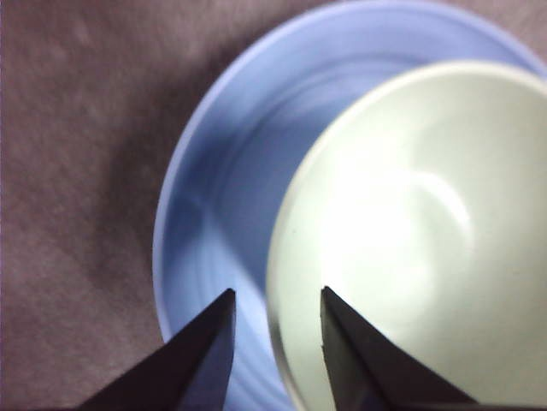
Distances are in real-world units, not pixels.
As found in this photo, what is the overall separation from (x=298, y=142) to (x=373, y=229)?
5.1 centimetres

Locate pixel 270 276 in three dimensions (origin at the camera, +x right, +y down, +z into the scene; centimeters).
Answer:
(-0.3, 2.0, 11.0)

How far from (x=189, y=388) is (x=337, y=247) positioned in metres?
0.100

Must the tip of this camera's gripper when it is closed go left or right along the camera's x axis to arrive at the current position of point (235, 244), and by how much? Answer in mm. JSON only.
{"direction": "left", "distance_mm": 19}

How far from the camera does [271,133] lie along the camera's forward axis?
16.3 cm

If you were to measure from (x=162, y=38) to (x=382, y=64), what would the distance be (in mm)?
93

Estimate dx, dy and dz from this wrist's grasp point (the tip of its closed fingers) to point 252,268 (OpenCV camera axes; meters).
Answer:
(-0.013, -0.003, 0.040)

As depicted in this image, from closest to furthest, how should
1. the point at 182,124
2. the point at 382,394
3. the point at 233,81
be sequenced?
the point at 382,394 < the point at 233,81 < the point at 182,124

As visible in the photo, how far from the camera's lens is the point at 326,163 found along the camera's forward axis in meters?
0.138

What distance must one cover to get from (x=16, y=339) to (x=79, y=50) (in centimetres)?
11.5

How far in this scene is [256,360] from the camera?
0.163 metres

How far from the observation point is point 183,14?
0.163 m

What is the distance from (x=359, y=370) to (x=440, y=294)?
11.0 cm

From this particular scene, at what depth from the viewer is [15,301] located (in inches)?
5.85

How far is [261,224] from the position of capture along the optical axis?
0.165 m

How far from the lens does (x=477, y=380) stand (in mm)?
151

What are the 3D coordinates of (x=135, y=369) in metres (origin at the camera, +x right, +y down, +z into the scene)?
(-0.029, 0.033, 0.078)

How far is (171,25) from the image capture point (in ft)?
0.531

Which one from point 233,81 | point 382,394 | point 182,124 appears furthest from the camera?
point 182,124

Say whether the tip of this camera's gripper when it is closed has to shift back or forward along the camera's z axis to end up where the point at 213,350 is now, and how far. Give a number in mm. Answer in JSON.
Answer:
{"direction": "back", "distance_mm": 31}

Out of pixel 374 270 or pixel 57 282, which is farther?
pixel 374 270

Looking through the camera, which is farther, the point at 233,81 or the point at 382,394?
the point at 233,81

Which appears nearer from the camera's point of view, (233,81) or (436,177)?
(233,81)

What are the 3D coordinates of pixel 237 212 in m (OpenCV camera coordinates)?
(-0.018, 0.003, 0.161)

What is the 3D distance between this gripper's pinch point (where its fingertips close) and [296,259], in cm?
2.4

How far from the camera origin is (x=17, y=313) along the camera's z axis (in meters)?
0.149

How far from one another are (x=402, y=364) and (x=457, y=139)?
0.105 meters
